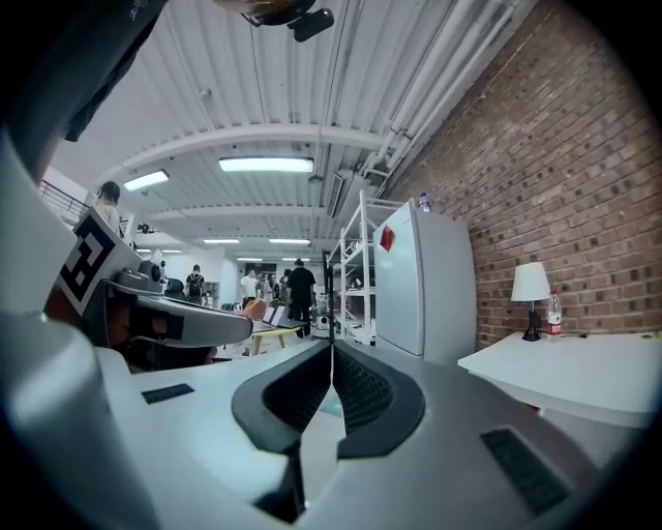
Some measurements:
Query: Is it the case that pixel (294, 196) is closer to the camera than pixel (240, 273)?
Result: Yep
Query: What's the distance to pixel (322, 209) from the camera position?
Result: Roughly 3.34m
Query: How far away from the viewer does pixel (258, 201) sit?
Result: Roughly 2.97m
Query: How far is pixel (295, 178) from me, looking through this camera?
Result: Roughly 2.42m
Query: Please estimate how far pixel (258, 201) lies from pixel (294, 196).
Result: Roughly 0.80m
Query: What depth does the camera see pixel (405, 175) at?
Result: Roughly 1.72m
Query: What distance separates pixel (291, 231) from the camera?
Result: Roughly 4.26m
